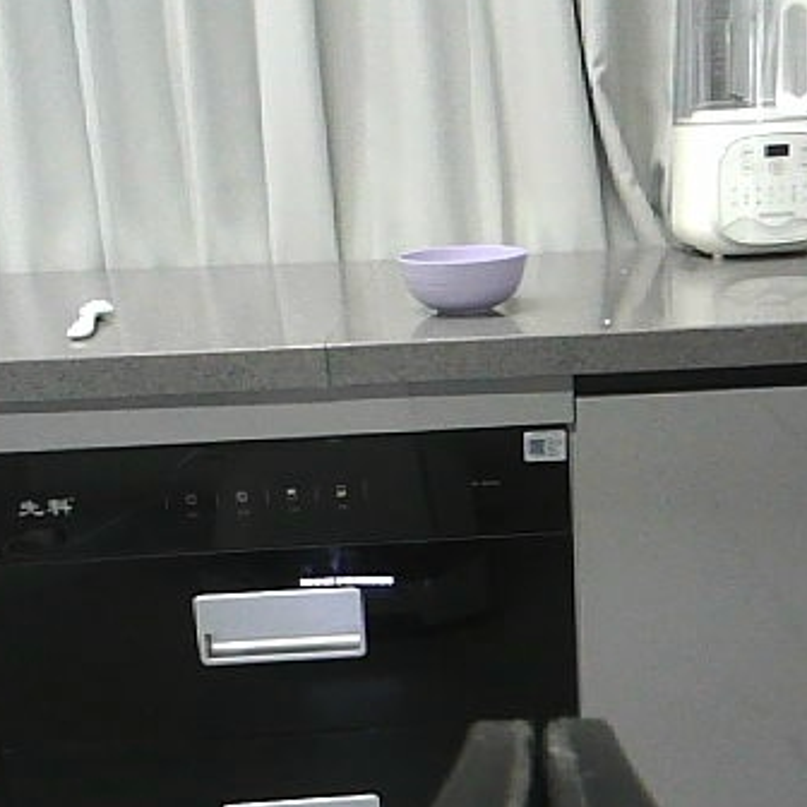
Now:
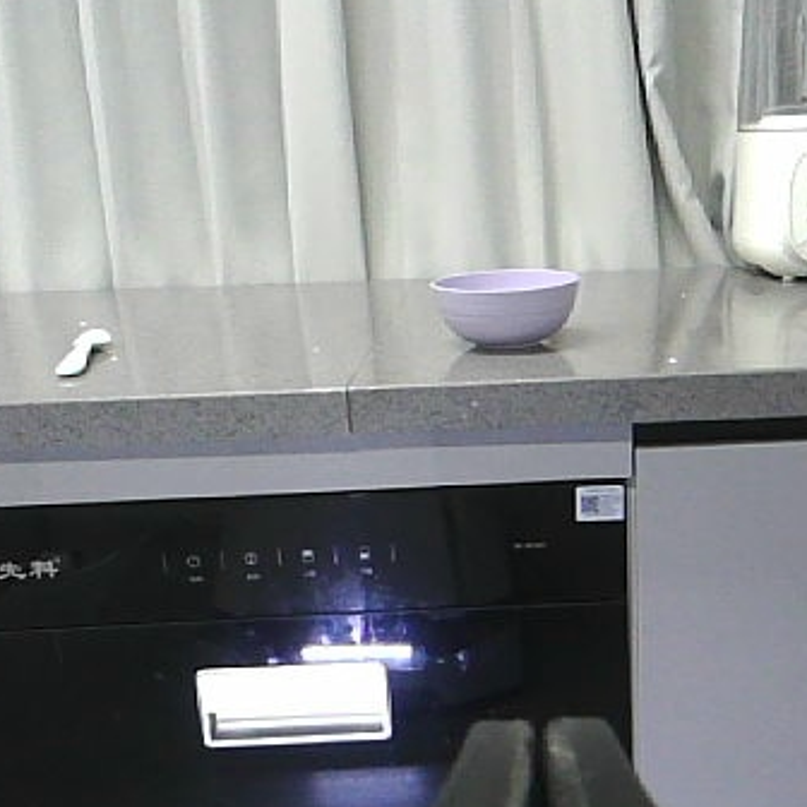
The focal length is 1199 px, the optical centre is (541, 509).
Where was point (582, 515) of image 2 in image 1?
[530, 456]
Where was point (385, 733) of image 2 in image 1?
[361, 650]
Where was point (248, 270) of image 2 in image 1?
[229, 252]
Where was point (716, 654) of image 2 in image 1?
[649, 578]
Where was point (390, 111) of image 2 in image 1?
[359, 107]
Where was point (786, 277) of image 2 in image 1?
[716, 255]
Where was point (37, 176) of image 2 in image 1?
[34, 166]
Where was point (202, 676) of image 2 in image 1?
[200, 601]
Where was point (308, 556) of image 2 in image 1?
[292, 494]
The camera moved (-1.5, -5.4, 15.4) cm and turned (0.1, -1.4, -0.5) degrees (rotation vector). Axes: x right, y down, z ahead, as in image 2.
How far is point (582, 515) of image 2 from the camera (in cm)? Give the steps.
In image 1: (530, 456)
Lens distortion: small
With the camera's turn undone = (530, 456) rotated by (-0.1, 1.4, 0.5) degrees = (560, 458)
Shift in y = 458 - 515 = -57 px
Pixels from centre = 458 - 509 = -51 px
Depth = (focal length * move down - pixels from centre * move ahead) / shift = (1199 * (-5.4) - (-51) * 15.4) / (-57) = (-6474.6 - (-785.4)) / (-57) = -5689.2 / (-57) = 99.8 cm
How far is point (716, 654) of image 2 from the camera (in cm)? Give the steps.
In image 1: (649, 578)
Lens distortion: small
With the camera's turn undone = (649, 578) rotated by (-0.1, 1.4, 0.5) degrees = (678, 581)
Shift in y = 581 - 654 = -73 px
Pixels from centre = 581 - 509 = 72 px
Depth = (focal length * move down - pixels from centre * move ahead) / shift = (1199 * (-5.4) - 72 * 15.4) / (-73) = (-6474.6 - 1108.8) / (-73) = -7583.4 / (-73) = 103.9 cm
